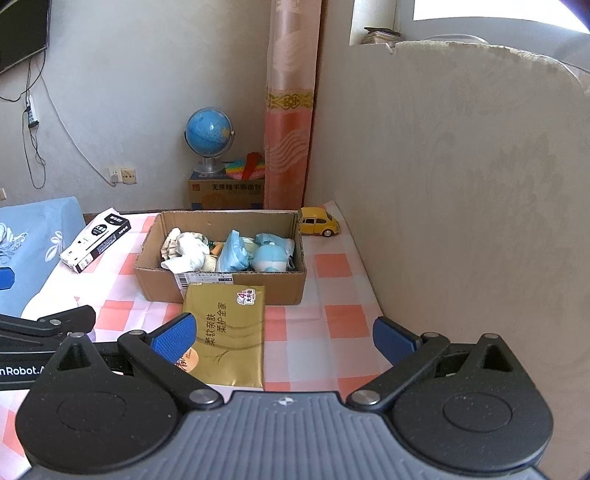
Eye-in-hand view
Q: Along the viewing direction, how far away is the point at (219, 412)? In inches, please. Return JSON.
A: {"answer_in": 2.0}
Q: how far away is the checked worktop at (332, 325) from the camera in this shot
In inches, please. Return JSON.
A: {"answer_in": 13.9}
